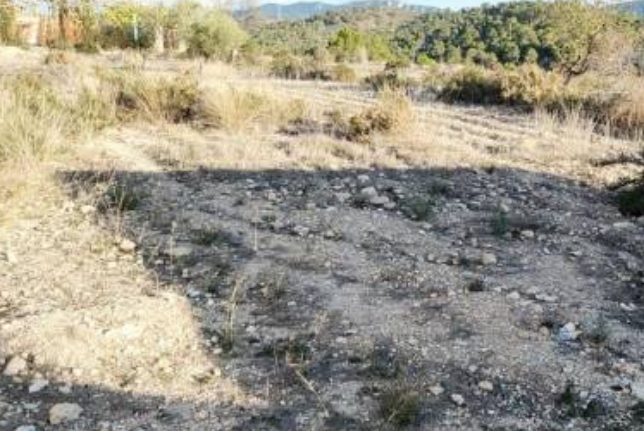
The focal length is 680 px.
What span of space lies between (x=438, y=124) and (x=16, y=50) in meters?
15.3

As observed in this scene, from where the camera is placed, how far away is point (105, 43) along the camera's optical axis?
2391cm

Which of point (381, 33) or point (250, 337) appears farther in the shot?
point (381, 33)

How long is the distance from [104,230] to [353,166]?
3.23 meters

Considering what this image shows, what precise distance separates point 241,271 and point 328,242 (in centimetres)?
95

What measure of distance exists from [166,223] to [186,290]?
1.48 meters

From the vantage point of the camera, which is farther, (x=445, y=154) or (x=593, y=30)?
(x=593, y=30)

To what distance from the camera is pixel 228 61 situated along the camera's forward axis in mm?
22982

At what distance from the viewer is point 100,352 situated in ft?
12.9

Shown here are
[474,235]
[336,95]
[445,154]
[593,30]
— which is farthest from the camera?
[593,30]

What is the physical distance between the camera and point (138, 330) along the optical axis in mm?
4159

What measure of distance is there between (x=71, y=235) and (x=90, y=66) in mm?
9504

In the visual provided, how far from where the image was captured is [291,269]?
5.15 meters

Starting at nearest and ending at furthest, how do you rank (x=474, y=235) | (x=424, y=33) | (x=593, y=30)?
(x=474, y=235)
(x=593, y=30)
(x=424, y=33)

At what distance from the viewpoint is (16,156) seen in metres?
7.45

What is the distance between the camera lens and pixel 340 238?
5.86 m

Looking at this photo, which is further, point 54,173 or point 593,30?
point 593,30

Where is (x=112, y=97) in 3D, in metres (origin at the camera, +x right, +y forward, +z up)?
(-3.25, 10.82, 1.84)

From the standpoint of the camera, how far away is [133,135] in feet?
31.6

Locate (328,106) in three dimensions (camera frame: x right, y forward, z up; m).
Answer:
(0.13, 12.24, 1.95)

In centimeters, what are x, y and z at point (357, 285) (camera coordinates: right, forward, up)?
(26, 489, -50)

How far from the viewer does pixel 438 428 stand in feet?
10.7

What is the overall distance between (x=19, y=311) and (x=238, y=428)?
6.37 feet
